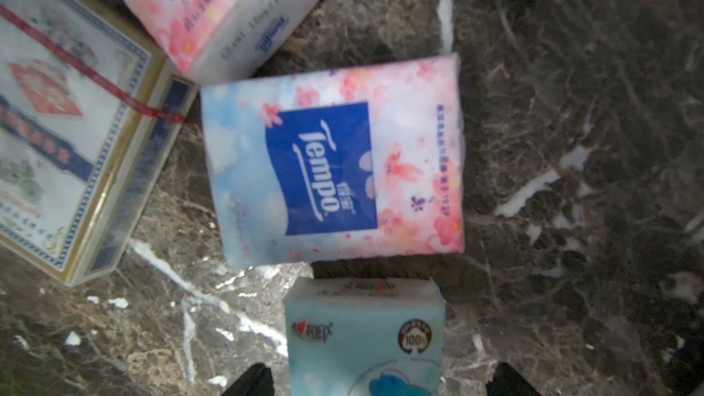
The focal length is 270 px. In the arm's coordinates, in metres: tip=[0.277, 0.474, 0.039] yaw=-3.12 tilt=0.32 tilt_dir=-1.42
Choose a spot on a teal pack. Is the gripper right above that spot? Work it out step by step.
Teal pack: pixel (361, 326)
Where the gripper would land: (378, 374)
Error right in the image: about -0.006 m
Error up in the image: about 0.021 m
Image right, in the arm's axes = (cos(yaw), sin(yaw)) = (cos(-3.12), sin(-3.12)) = (-1.000, -0.022)
Image up, in the arm's axes = (-sin(yaw), cos(yaw)) = (0.022, -1.000)
Move = error right * image right + error up * image up = -0.006 * (-1.000, -0.022) + 0.021 * (0.022, -1.000) = (0.006, -0.021) m
New position = tip + move = (0.277, 0.474) + (0.006, -0.021) = (0.283, 0.453) m
Distance to move = sqrt(0.006^2 + (-0.021)^2) = 0.022 m
Lined up (within 0.02 m)? 0.022 >= 0.02, so no
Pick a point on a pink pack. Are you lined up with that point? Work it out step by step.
Pink pack: pixel (332, 158)
Where the gripper would land: (378, 374)
Error right in the image: about -0.013 m
Error up in the image: about 0.068 m
Image right, in the arm's axes = (cos(yaw), sin(yaw)) = (cos(-3.12), sin(-3.12)) = (-1.000, -0.022)
Image up, in the arm's axes = (-sin(yaw), cos(yaw)) = (0.022, -1.000)
Move = error right * image right + error up * image up = -0.013 * (-1.000, -0.022) + 0.068 * (0.022, -1.000) = (0.014, -0.068) m
New position = tip + move = (0.277, 0.474) + (0.014, -0.068) = (0.291, 0.406) m
Distance to move = sqrt(0.014^2 + (-0.068)^2) = 0.069 m
Lined up (within 0.02 m)? 0.069 >= 0.02, so no
